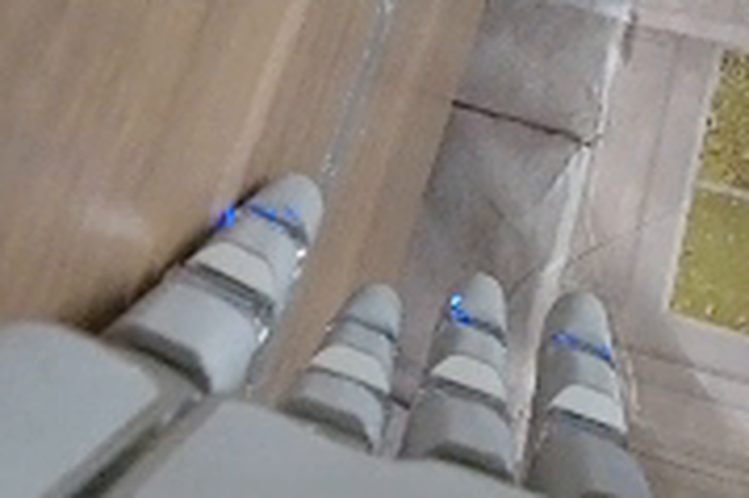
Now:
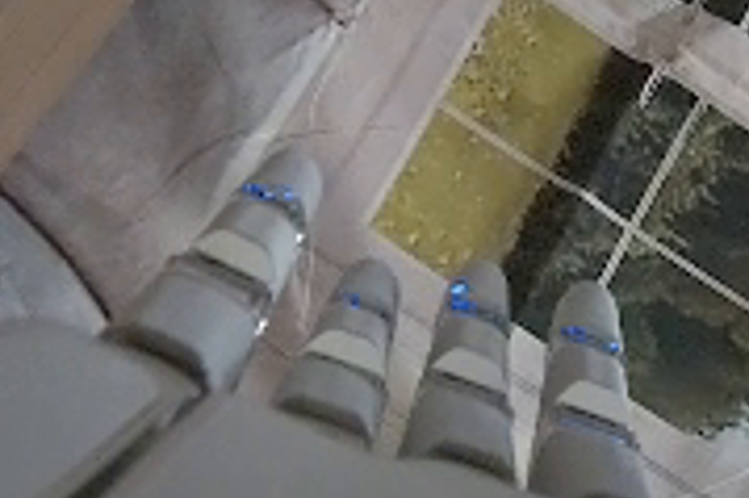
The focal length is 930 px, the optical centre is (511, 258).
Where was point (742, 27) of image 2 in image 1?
out of view
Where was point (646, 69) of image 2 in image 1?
out of view
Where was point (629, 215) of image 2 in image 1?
out of view
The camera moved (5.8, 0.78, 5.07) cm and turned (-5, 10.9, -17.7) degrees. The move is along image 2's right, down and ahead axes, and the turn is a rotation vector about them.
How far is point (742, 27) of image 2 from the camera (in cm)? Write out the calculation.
Match in image 1: out of view, so can't triangulate
Estimated depth: about 51.6 cm
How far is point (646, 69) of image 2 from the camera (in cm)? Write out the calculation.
Match in image 1: out of view, so can't triangulate
Estimated depth: about 51.5 cm
